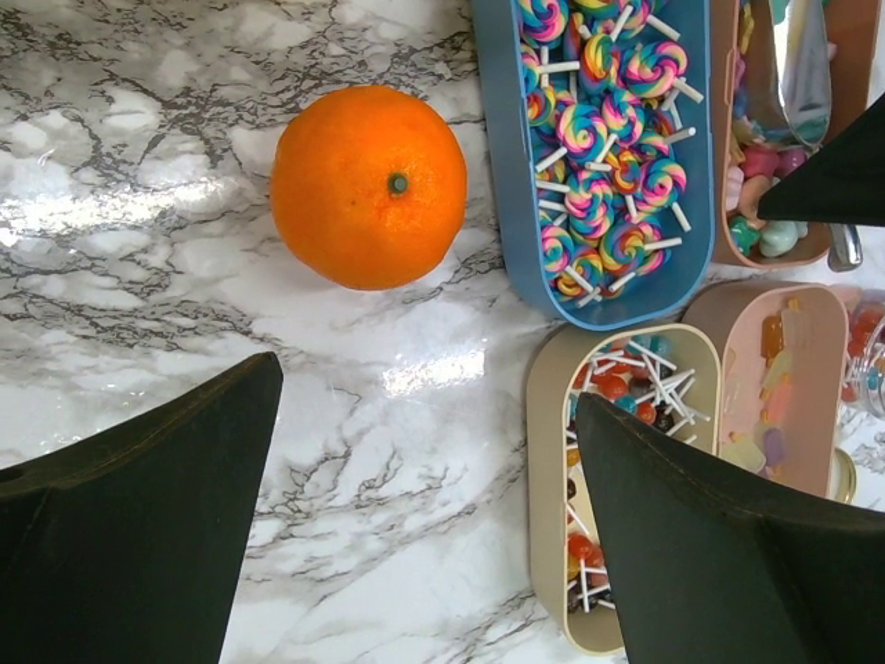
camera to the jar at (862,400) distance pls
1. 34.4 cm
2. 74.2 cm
1

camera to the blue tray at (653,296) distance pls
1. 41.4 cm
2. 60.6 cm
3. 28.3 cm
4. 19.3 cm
3

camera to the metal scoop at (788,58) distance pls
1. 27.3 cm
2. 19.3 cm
1

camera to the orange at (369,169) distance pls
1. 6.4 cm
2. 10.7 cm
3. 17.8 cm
3

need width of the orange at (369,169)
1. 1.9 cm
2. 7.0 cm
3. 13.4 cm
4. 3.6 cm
2

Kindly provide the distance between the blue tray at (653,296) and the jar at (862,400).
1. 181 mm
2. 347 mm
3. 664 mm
1

